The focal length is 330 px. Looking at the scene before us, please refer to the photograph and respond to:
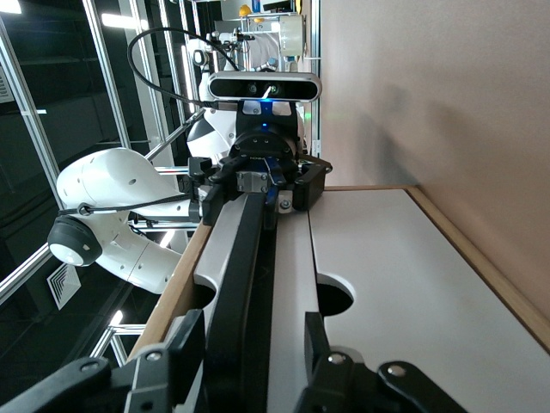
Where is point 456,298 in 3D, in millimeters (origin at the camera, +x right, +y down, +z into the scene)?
(99, 50, 183)

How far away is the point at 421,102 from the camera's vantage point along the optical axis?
0.321m

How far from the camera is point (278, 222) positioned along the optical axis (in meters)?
0.267

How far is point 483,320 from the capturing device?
0.167 meters

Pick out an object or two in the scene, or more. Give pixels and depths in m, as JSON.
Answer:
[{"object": "handle", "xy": [245, 284], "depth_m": 0.157}]

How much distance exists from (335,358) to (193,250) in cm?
15.1

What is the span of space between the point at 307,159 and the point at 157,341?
237 millimetres

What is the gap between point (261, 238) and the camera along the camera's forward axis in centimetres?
23.4

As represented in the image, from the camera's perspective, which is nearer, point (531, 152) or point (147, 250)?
point (531, 152)

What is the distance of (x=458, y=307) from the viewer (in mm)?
176

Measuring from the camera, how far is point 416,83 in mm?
332

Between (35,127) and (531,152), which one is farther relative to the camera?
(35,127)

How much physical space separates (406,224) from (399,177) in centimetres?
15.0

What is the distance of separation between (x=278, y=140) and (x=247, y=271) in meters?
0.173

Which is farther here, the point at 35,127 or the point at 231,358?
the point at 35,127

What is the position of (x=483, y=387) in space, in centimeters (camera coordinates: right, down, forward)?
(8.4, 7.3, 13.4)

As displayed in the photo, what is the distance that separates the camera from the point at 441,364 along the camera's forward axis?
145mm

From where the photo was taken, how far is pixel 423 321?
0.168 meters
